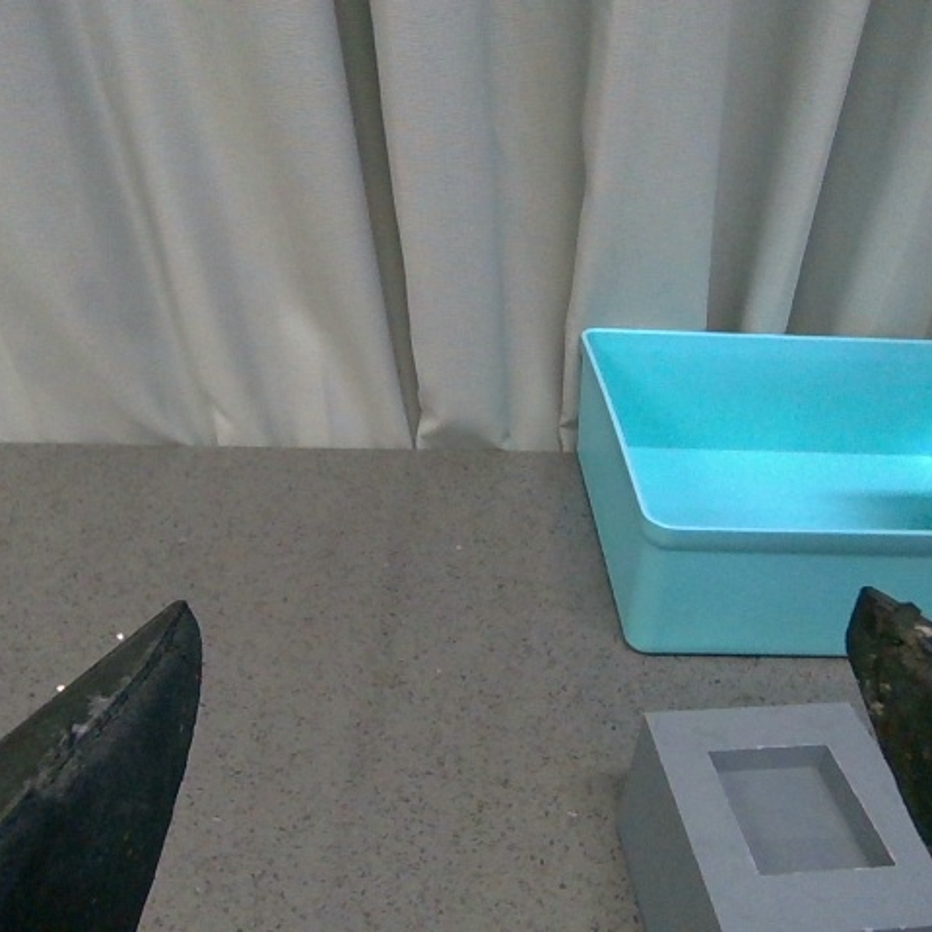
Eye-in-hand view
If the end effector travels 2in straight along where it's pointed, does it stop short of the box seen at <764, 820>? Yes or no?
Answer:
yes
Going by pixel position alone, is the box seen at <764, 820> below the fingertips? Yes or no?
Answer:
yes
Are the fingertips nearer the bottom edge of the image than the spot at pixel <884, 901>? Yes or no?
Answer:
no
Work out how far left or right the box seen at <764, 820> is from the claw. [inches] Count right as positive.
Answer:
+4.5
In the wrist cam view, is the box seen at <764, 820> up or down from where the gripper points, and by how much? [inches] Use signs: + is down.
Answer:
+7.7
